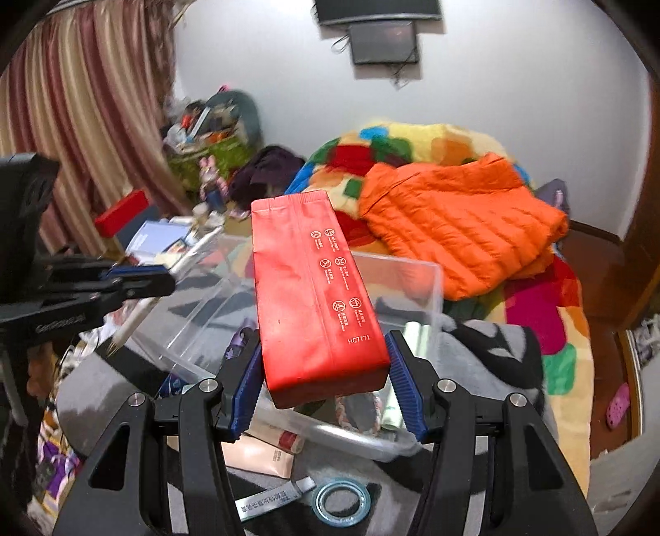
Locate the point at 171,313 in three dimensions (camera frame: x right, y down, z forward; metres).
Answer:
(-0.198, 0.051, 0.286)

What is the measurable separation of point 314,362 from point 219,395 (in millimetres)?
43

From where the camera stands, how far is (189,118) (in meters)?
1.521

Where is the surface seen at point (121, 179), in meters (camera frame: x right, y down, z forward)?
(-1.399, -0.651, 1.249)

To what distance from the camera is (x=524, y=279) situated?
40.2 centimetres

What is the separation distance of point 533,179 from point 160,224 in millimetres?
2173

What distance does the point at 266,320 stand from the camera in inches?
4.43

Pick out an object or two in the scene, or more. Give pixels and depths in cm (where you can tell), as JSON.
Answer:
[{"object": "pink tube", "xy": [260, 454], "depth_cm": 15.5}, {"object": "orange jacket", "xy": [454, 231], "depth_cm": 41.9}, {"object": "long red pouch", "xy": [309, 297], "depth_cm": 11.9}, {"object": "teal tape roll", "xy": [340, 501]}, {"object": "white tube", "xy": [268, 501]}]

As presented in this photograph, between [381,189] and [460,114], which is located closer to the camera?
[381,189]

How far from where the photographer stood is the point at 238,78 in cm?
140.1

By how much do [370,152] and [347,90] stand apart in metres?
0.981

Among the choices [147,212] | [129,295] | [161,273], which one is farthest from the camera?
[147,212]

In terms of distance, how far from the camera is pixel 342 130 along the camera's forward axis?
1.533 metres

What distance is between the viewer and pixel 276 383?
95mm

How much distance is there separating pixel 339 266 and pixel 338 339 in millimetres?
40

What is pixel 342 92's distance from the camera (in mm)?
1341

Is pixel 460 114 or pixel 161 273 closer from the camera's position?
pixel 161 273

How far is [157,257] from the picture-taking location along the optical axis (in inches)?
29.13
